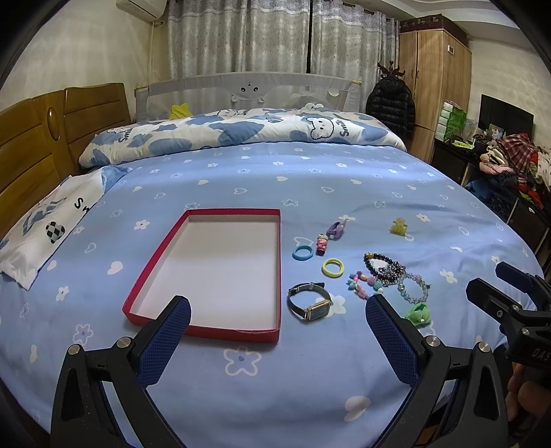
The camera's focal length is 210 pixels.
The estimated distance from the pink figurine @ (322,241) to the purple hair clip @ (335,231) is 4 cm.
